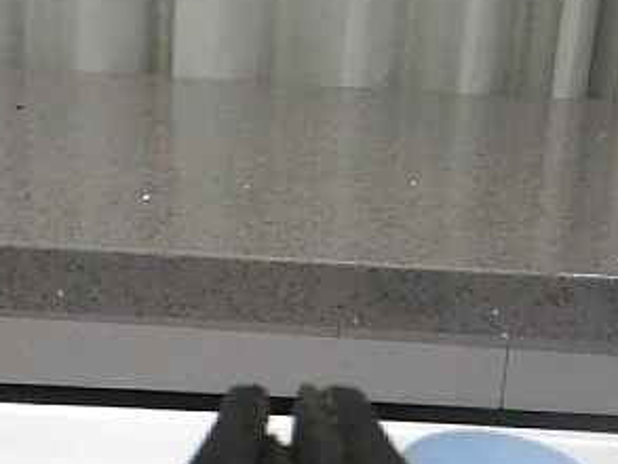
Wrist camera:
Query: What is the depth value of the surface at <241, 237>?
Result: 0.618 m
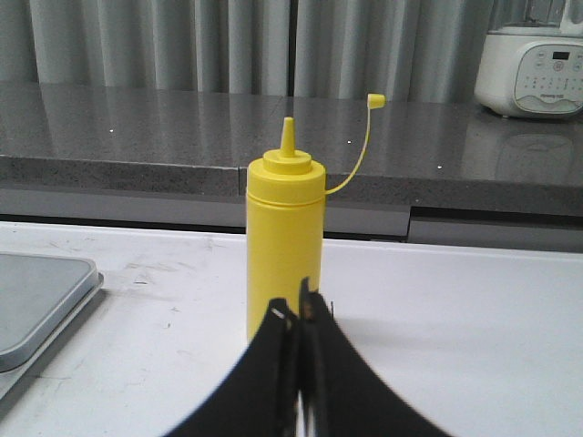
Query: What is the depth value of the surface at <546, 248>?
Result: 0.597 m
